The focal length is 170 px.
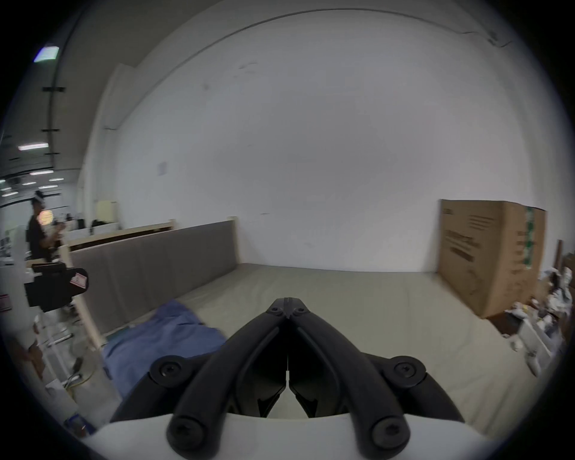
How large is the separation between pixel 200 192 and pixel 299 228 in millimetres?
979

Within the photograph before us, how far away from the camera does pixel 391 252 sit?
986 mm

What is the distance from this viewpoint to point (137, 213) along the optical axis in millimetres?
1962

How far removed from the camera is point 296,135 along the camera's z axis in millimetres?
1070

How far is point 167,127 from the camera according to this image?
1.494 meters

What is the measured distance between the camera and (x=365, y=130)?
0.912 m

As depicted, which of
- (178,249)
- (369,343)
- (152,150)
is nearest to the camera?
(369,343)

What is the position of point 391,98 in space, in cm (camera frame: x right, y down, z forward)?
(71.4, -90.1, 79.0)

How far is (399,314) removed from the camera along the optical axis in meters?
0.546

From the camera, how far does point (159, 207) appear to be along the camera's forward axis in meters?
1.694

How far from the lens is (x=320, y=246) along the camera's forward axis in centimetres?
114.5

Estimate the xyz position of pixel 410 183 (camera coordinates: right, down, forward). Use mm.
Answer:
(783, -302, 879)

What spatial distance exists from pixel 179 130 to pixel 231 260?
1.549 m

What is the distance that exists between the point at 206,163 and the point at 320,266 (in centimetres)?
130.7

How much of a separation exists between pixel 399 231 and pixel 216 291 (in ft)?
3.827

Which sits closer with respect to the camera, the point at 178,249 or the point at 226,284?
the point at 178,249

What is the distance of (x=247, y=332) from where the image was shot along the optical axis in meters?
0.070

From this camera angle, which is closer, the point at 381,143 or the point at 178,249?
the point at 178,249

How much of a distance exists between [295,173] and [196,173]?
975 mm

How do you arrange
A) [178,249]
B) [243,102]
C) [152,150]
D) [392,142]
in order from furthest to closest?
[152,150] > [243,102] > [392,142] > [178,249]

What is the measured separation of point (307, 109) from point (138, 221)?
108.05 inches

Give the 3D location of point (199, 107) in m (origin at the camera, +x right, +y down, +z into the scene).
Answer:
(-0.907, -1.271, 1.305)
